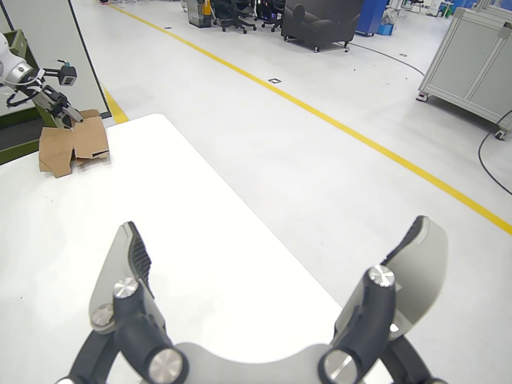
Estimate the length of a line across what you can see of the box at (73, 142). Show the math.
Actual span ≈ 16.0 cm
Endpoints: (39, 158), (105, 129)
Span in the image = √((105 − 39)² + (158 − 129)²) = 72 px
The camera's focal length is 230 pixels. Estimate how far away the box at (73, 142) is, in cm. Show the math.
Distance = focal length × actual span / span in the image = 230 × 16.0 / 72 = 51.1 cm
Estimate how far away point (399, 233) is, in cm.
128.5
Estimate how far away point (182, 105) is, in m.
1.897
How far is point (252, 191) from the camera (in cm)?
136.5
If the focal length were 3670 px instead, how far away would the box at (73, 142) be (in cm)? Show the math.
Distance = focal length × actual span / span in the image = 3670 × 16.0 / 72 = 815.6 cm
